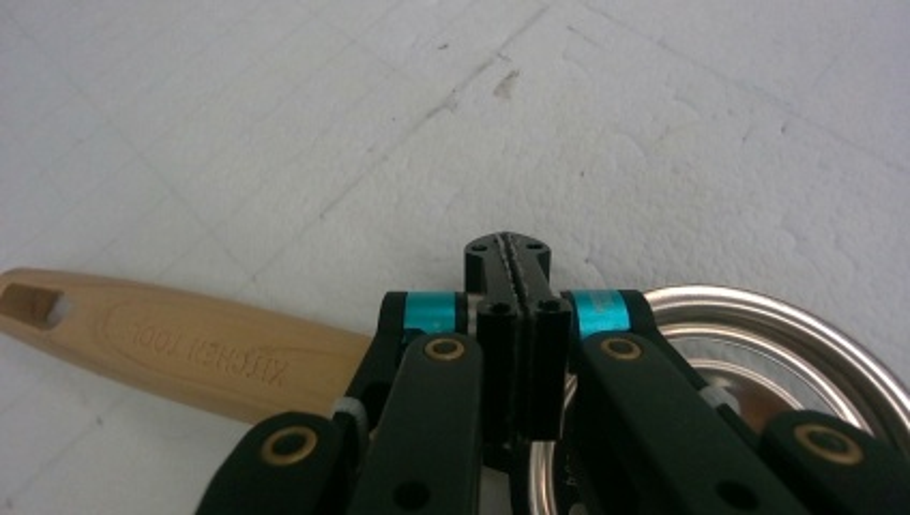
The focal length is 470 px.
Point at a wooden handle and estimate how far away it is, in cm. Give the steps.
Location: (239, 359)
Edge pixels: (163, 395), (188, 293)
Span in the image = sqrt((188 - 163)^2 + (395 - 293)^2) = 105 px
Physical span ≈ 2.3 cm
Depth = focal length * physical span / span in the image = 470 * 2.3 / 105 = 10.3 cm
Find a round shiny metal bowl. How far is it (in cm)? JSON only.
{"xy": [762, 348], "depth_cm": 8.9}
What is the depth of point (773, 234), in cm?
10.9
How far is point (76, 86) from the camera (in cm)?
15.3
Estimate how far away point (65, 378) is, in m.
0.114
